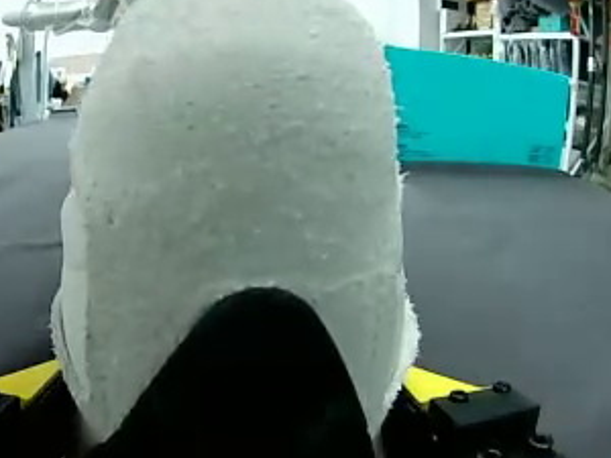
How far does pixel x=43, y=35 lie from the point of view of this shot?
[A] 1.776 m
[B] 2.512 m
[A] 1.776 m
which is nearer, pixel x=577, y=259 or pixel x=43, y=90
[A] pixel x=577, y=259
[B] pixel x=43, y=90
[A] pixel x=577, y=259
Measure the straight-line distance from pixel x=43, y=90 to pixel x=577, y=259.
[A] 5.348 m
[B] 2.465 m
[B] 2.465 m
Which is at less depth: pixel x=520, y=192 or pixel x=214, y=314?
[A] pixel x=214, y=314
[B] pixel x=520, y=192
[A] pixel x=214, y=314
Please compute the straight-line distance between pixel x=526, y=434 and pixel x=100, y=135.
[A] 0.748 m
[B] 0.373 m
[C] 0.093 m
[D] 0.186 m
[C] 0.093 m
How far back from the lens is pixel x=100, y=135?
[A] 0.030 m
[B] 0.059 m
[B] 0.059 m
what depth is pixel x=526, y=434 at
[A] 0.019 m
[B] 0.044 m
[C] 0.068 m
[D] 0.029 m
[C] 0.068 m
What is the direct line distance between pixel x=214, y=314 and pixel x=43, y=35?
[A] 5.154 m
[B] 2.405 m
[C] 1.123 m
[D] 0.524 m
[B] 2.405 m
